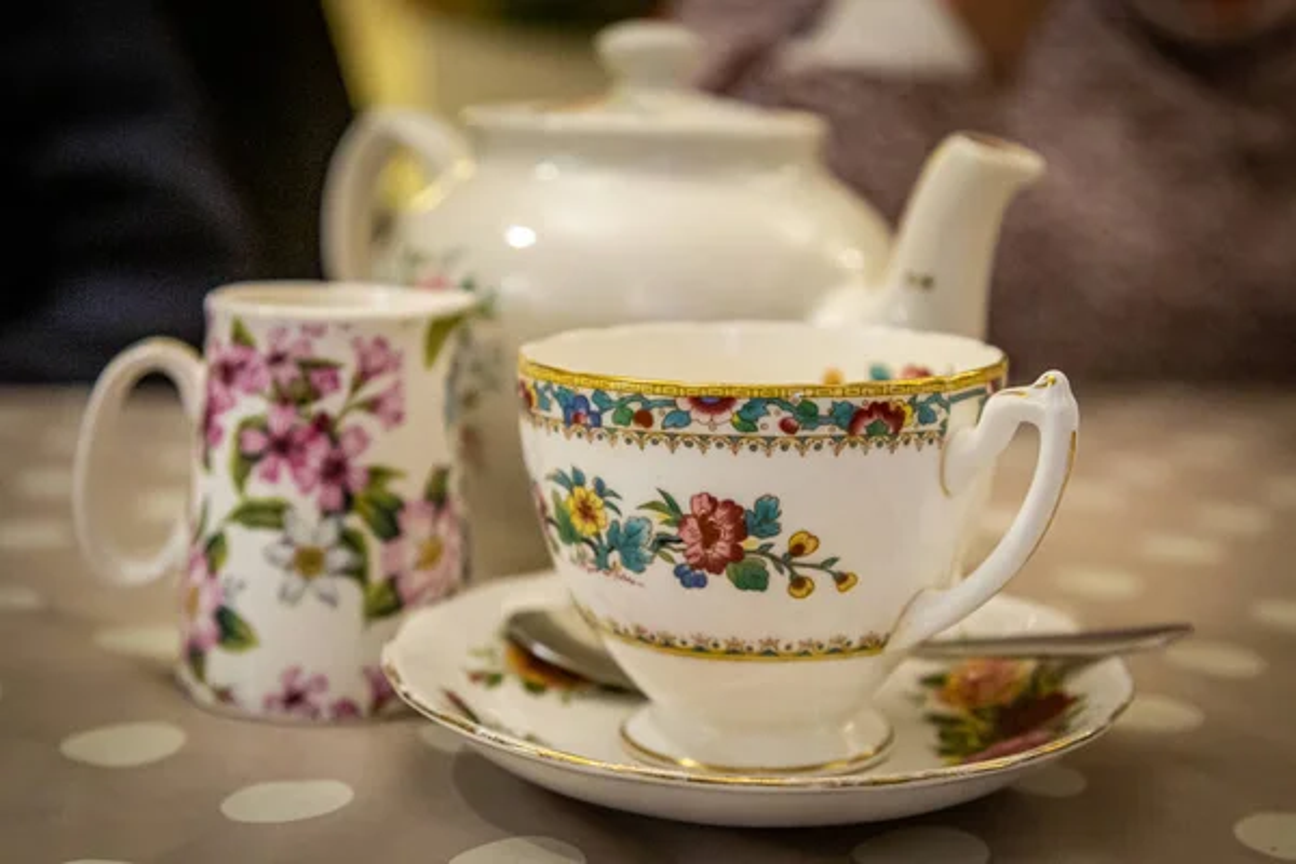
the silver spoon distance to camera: 51.8 centimetres
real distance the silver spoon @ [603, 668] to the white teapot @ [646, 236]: 11.9 centimetres
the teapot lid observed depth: 62.9 centimetres
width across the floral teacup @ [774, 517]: 9.9 centimetres
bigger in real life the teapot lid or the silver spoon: the silver spoon
